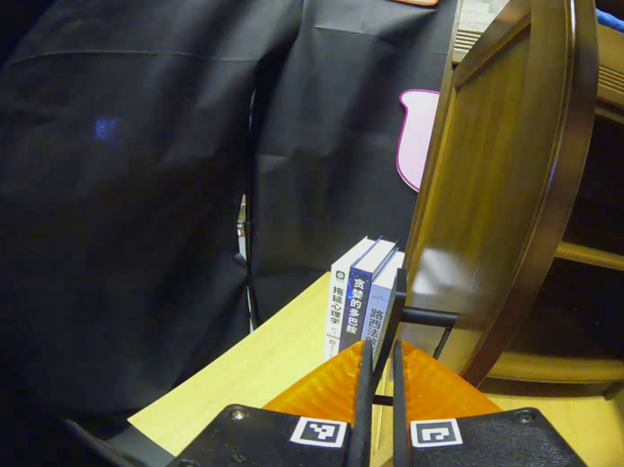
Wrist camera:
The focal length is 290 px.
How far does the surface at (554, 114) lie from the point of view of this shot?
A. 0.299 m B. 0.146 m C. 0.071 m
C
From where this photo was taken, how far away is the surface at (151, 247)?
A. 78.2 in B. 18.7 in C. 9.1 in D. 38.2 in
B
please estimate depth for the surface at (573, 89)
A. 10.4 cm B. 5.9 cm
B
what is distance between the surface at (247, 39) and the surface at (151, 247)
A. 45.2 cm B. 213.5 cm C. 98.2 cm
A
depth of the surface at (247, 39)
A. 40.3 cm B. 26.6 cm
A
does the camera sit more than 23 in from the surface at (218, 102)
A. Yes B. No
B
